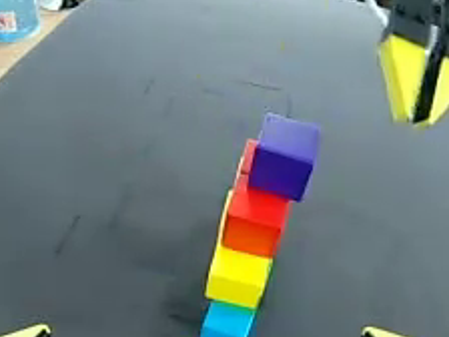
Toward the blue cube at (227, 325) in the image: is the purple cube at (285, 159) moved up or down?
Down.

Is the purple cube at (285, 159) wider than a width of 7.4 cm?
No.

